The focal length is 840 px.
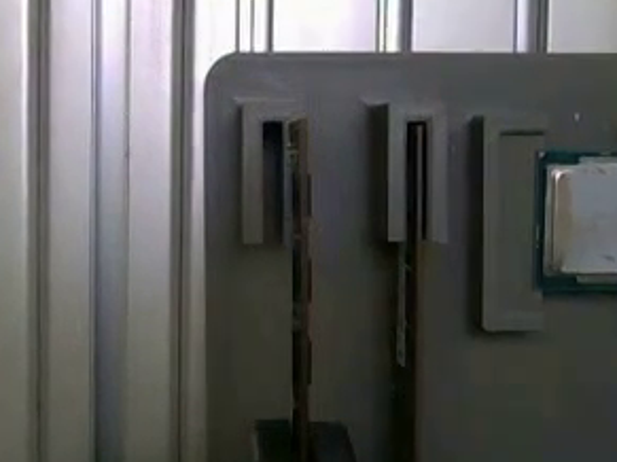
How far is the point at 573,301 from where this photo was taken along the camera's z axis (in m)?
0.240

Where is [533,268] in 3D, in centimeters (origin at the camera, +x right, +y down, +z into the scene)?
(5.9, 1.0, 22.8)

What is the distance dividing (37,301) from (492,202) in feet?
0.413

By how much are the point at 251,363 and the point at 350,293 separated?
0.109 ft

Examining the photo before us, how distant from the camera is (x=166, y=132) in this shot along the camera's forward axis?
0.227 meters

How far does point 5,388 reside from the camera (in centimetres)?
22.8

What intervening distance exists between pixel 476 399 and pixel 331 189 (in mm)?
71

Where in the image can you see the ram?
(300, 246)

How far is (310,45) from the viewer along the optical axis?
0.230m

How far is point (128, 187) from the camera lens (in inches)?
8.96

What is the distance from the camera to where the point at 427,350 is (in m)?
0.235

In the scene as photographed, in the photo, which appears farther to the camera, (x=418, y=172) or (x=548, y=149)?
(x=548, y=149)

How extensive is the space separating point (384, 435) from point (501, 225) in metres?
0.066

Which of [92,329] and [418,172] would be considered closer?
[418,172]

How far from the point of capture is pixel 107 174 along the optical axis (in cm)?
22.7

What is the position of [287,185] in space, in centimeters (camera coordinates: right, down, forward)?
(-0.6, -1.2, 21.4)

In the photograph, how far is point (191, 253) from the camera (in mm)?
230

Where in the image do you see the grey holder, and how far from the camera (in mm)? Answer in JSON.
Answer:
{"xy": [577, 443], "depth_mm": 244}

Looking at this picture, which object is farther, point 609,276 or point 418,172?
point 609,276
